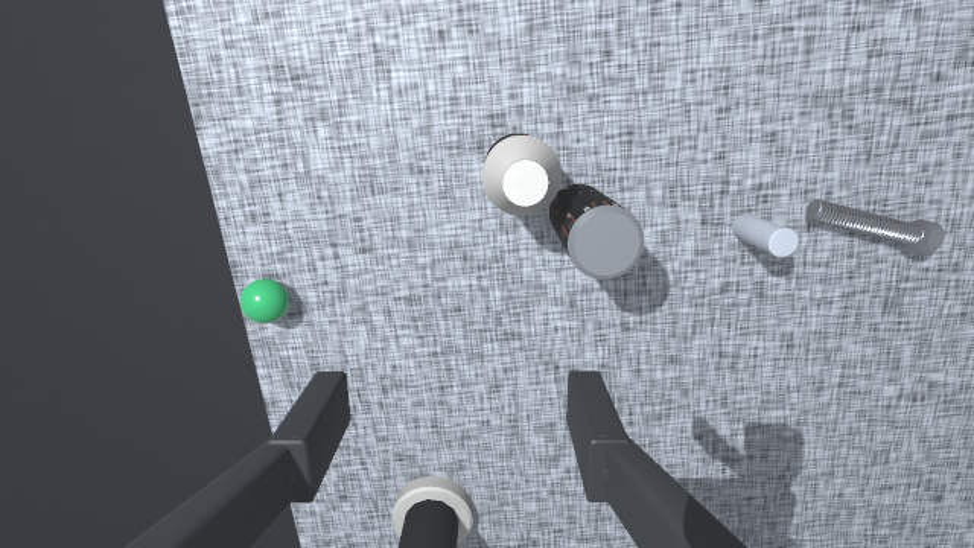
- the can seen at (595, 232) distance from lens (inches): 13.6
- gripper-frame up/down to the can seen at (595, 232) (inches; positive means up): +0.2
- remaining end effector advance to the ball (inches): 11.9
